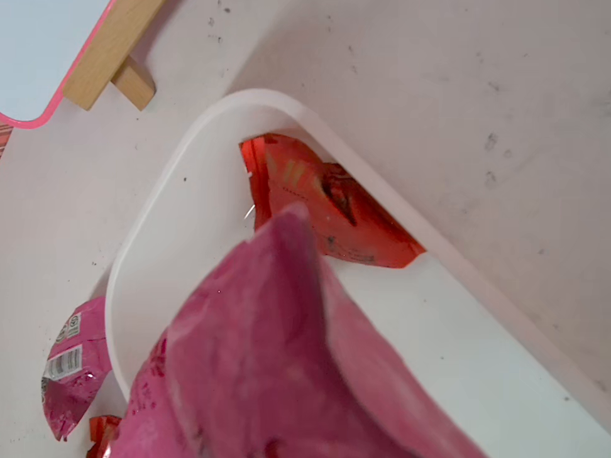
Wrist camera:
The surface at (x=38, y=452) is at a depth of 37.4 cm.
Along the camera's viewing axis, the surface at (x=575, y=303) is 17.7 cm out.
How much farther the surface at (x=49, y=443) is than the surface at (x=595, y=259) from the camera: 18.8 cm.
Of the surface at (x=24, y=165) and the surface at (x=192, y=149), the one with the larger depth is the surface at (x=24, y=165).
The distance from the camera to the surface at (x=592, y=29) comes out to 18.3 cm.
Going straight from the surface at (x=24, y=165) to the surface at (x=592, y=29) covers 47.4 cm.
The direct distance between the surface at (x=49, y=443) and the surface at (x=575, y=303) works out to 42.4 cm.
